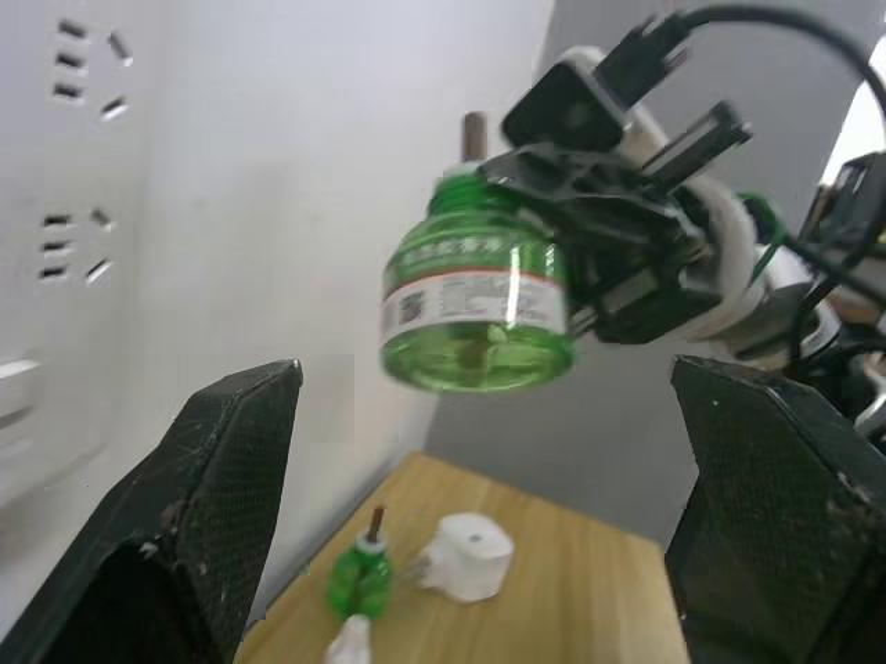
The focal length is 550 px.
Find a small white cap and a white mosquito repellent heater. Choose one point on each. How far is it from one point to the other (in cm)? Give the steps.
Small white cap: at (352, 642), depth ≈ 26.4 cm
White mosquito repellent heater: at (463, 556), depth ≈ 36.0 cm
Difference in the image plane ≈ 5.8 cm
Depth difference = 36.0 - 26.4 = 9.6 cm
Total distance = sqrt(difference in the image plane^2 + depth difference^2) = sqrt(5.8^2 + 9.6^2) = 11.2 cm
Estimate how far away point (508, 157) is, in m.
0.137
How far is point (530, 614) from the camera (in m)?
0.373
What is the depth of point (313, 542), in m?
0.405
